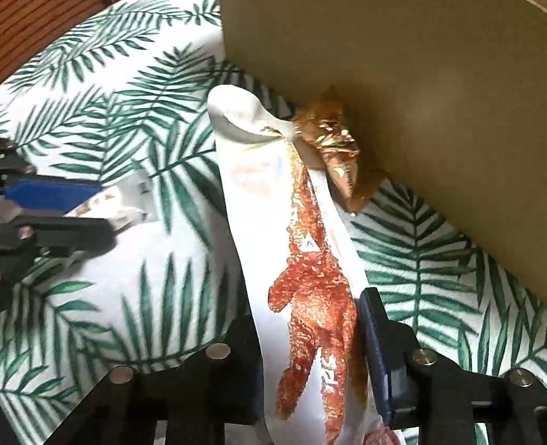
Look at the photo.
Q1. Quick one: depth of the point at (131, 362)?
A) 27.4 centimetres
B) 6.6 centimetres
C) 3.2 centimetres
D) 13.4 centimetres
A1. D)

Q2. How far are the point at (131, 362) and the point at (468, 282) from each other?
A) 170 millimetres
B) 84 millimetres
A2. A)

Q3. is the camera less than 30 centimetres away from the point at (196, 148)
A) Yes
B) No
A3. A)

